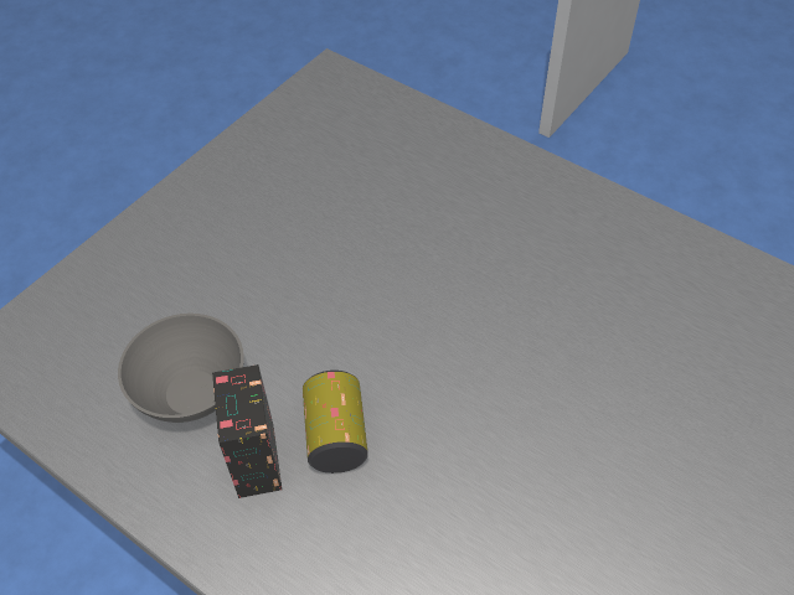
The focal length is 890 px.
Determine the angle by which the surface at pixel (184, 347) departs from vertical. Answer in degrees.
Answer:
36
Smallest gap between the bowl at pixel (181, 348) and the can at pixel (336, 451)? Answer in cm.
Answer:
8
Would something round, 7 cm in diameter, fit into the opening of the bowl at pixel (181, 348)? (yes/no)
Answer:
Yes.
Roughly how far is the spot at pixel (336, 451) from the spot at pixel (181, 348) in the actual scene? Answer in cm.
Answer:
28
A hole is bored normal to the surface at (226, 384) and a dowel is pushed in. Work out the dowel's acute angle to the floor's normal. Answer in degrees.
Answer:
0
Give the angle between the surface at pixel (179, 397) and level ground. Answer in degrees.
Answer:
0
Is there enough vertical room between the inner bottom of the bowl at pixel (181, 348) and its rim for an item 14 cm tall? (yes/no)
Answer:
No.
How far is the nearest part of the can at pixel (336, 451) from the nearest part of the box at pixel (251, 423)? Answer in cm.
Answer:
4
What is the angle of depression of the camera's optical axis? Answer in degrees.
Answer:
52
